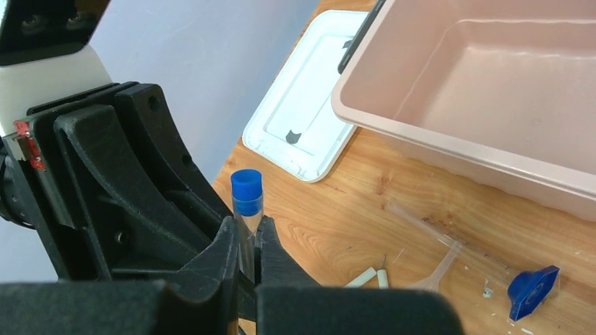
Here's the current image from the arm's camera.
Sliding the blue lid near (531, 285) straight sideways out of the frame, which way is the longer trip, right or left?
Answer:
left
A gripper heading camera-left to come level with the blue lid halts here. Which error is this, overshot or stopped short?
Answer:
overshot
